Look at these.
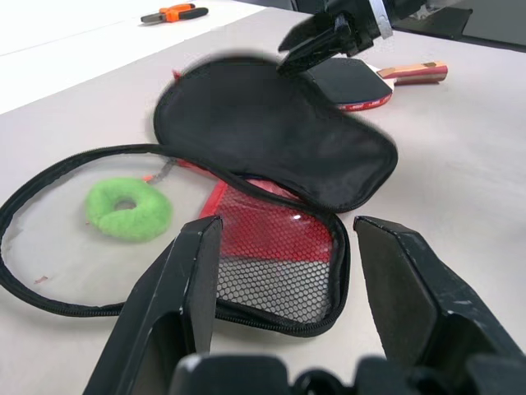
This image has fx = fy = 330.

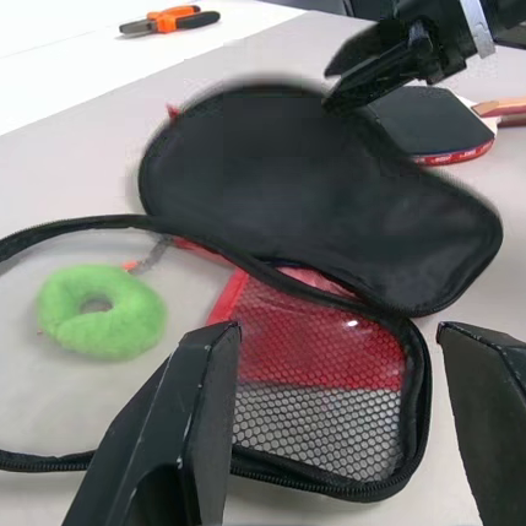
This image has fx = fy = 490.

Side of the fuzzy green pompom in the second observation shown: left.
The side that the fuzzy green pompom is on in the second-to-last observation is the left.
